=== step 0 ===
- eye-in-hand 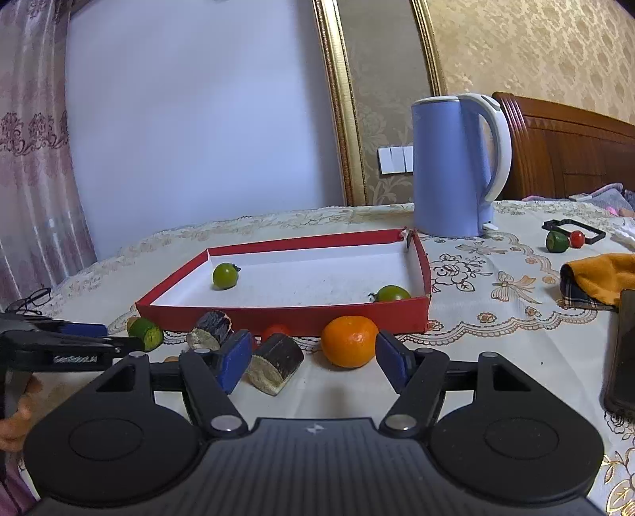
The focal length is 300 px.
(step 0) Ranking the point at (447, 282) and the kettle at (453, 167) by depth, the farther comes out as the kettle at (453, 167).
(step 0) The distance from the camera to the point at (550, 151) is 82 centimeters.
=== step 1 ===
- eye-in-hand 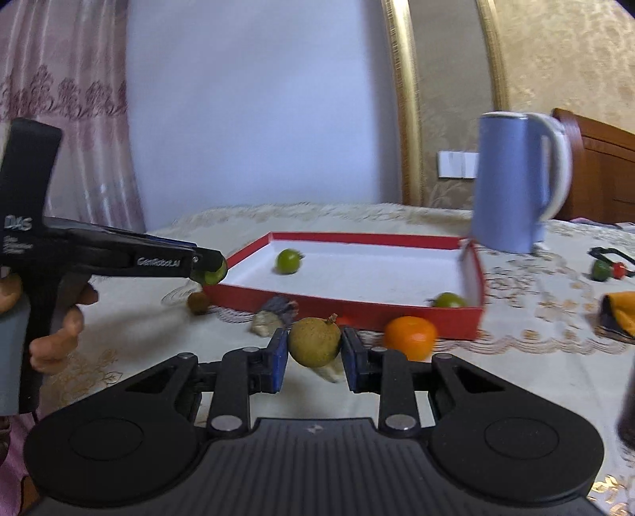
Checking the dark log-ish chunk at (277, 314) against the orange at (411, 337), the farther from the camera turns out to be the dark log-ish chunk.
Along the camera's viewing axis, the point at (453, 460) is 4 centimeters out.
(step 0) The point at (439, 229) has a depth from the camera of 45 centimeters.
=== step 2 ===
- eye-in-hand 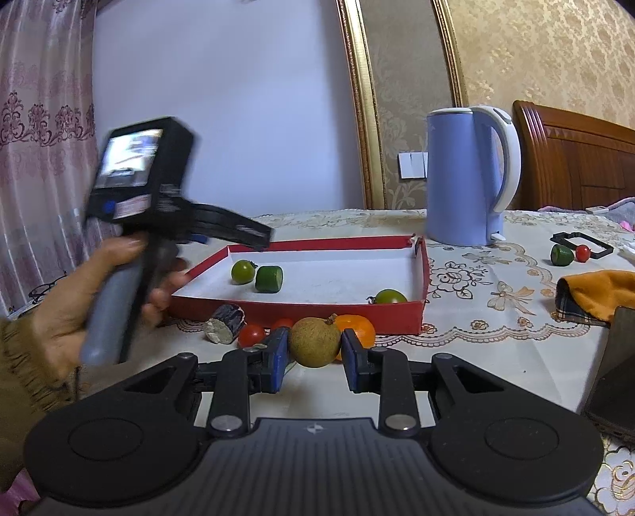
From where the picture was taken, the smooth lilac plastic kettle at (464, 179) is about 42 centimeters away.
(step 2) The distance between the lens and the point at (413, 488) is 4 centimeters.
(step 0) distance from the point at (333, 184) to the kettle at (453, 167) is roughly 69 centimeters
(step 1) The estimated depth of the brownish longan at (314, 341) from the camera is 12 centimeters.
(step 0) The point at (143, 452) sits 4 centimeters from the camera.
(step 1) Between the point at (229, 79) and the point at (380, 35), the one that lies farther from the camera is the point at (229, 79).
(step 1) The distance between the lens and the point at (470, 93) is 78 centimeters.
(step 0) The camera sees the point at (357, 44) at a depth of 80 centimeters.
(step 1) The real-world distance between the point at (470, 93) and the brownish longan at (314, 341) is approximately 104 centimeters.
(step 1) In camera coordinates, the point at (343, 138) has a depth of 102 centimeters.
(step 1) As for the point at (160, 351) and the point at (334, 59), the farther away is the point at (334, 59).
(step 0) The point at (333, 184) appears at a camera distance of 107 centimeters.
